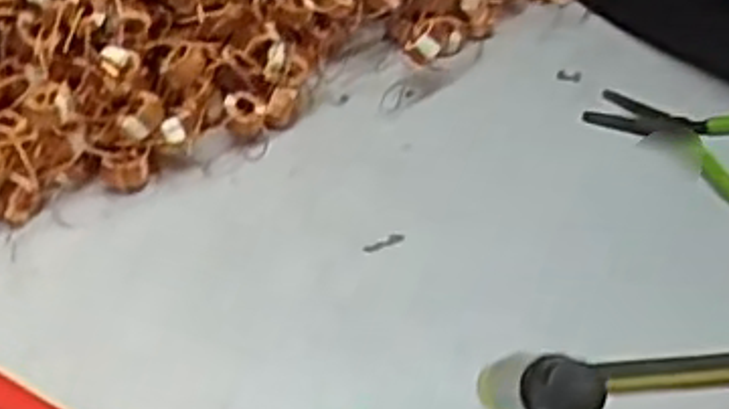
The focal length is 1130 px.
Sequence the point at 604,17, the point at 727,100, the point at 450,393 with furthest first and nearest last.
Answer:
the point at 604,17 > the point at 727,100 > the point at 450,393

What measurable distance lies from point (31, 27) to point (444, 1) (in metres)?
0.237

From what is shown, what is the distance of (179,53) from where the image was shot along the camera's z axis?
58.6 cm

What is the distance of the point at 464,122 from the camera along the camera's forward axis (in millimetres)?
622

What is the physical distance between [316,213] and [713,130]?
0.215 meters

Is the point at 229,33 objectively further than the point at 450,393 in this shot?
Yes

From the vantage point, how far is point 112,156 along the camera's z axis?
22.83 inches

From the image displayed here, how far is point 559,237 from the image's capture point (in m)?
0.565

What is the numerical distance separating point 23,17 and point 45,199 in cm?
10.0

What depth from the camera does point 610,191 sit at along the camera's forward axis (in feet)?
1.916

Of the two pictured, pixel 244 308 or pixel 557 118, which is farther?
pixel 557 118

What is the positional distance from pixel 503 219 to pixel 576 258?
42mm

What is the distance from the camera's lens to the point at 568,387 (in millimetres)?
369

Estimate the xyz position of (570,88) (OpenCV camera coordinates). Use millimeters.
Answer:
(115, -65, 636)

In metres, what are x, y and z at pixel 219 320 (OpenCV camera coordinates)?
(-0.066, 0.053, 0.513)

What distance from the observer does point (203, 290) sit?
0.525m

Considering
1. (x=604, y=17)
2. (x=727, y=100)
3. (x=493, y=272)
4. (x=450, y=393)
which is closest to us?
(x=450, y=393)

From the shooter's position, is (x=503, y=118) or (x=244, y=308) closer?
(x=244, y=308)

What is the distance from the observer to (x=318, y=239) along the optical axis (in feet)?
1.813

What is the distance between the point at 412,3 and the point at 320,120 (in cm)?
8.8

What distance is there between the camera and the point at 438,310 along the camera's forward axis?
531mm

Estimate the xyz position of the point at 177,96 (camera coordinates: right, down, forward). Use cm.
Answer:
(-9.8, -5.7, 59.1)

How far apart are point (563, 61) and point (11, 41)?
30.9 centimetres
